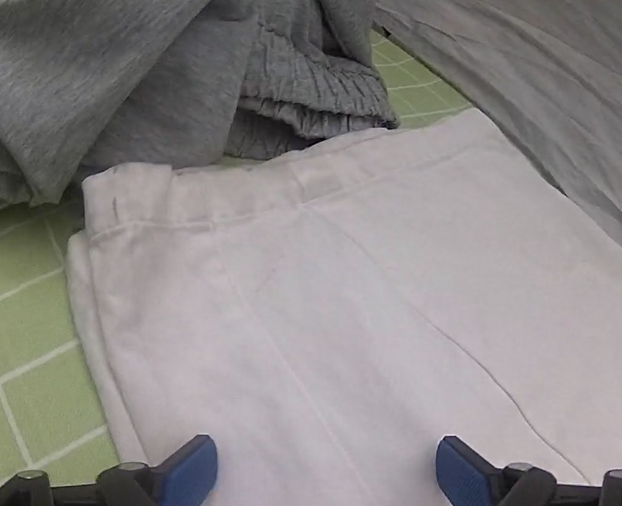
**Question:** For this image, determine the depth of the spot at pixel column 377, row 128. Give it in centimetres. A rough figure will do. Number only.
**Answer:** 28

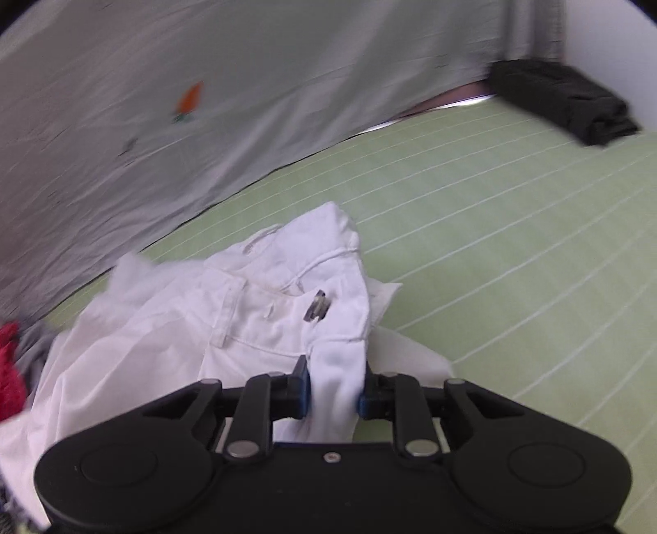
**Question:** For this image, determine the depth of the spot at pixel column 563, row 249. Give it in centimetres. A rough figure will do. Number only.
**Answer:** 23

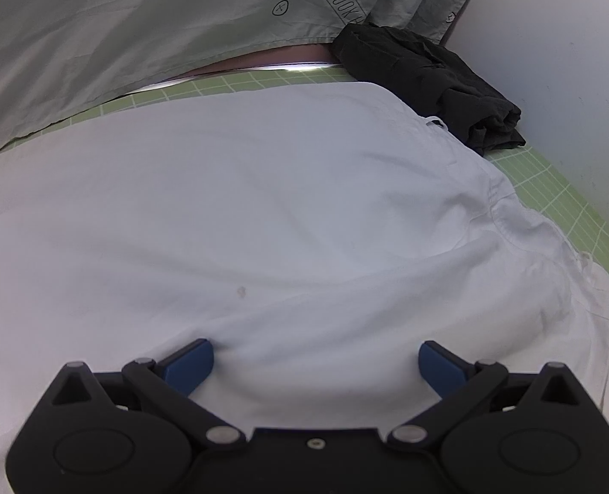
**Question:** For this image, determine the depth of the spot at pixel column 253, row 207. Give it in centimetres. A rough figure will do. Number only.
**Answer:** 22

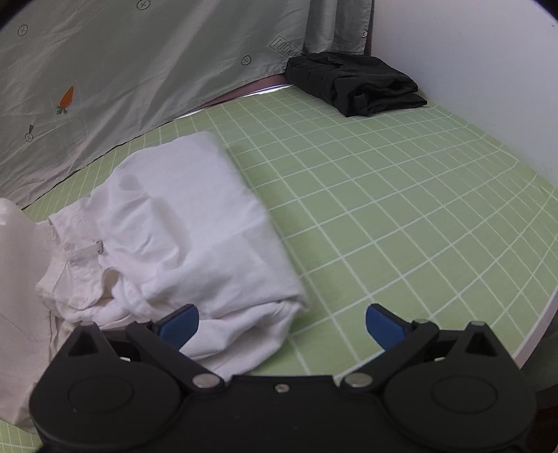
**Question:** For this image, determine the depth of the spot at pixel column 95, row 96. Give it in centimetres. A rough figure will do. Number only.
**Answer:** 40

